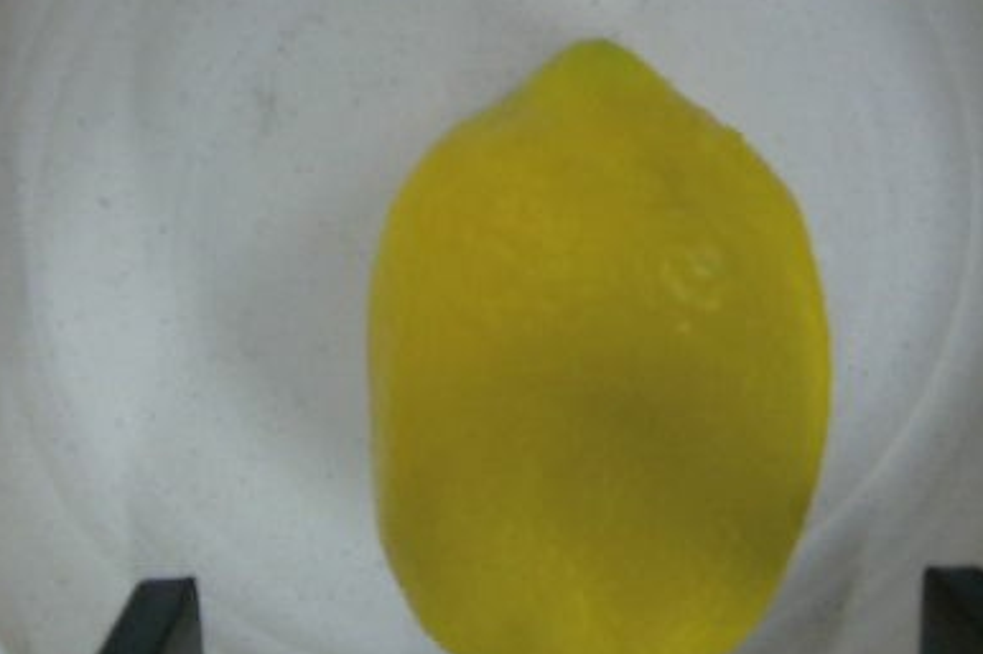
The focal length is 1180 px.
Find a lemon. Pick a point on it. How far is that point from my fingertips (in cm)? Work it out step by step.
Where the fingertips would meet: pixel (553, 599), depth ≈ 16.0 cm
Lemon: pixel (599, 332), depth ≈ 13.4 cm
Ahead = object depth − fingertip depth = 13.4 − 16.0 = -2.6 cm
Right of the fingertips ≈ 0.3 cm
Down from the fingertips ≈ -4.0 cm
Total distance = √(ahead² + right² + down²) = √((-2.6)² + 0.3² + (-4.0)²) = 4.8 cm
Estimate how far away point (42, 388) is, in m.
0.18
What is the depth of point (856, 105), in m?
0.19
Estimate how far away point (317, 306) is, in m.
0.19
